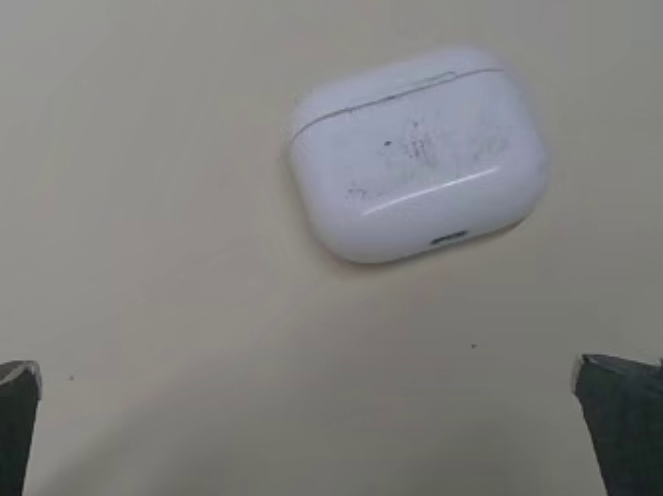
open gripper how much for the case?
Best guess: 48 mm.
